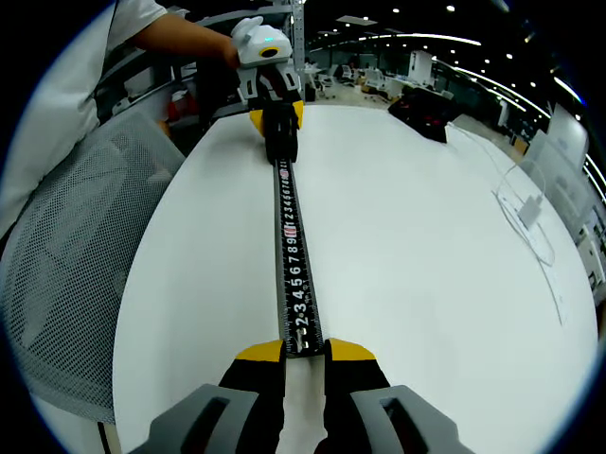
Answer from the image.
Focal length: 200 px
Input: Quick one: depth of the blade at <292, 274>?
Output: about 15.1 cm
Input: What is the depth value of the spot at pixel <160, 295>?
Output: about 14.3 cm
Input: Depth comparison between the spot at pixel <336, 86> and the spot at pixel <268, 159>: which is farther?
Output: the spot at pixel <336, 86>
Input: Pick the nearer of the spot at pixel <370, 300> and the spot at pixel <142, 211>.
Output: the spot at pixel <370, 300>
